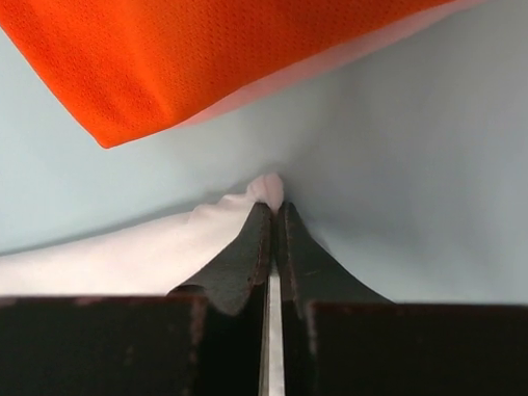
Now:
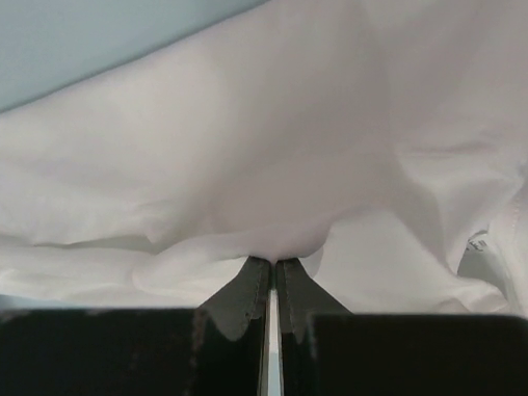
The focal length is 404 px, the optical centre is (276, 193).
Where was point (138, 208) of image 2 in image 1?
hidden
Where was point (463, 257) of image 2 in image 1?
out of view
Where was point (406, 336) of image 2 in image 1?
on the gripper
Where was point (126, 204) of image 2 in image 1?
hidden
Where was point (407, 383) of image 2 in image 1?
on the gripper
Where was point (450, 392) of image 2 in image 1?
on the gripper
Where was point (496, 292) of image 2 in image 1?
out of view
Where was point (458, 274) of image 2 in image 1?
out of view
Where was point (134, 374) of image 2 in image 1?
on the gripper
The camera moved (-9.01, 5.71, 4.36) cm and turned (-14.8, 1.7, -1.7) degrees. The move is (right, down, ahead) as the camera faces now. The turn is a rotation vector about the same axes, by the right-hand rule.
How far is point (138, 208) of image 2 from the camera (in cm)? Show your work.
Same point in image 1: hidden, so can't triangulate
Depth by eye ≈ 29.7 cm
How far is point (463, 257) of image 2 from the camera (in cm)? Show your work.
Same point in image 1: out of view, so can't triangulate
Depth by eye ≈ 20.2 cm
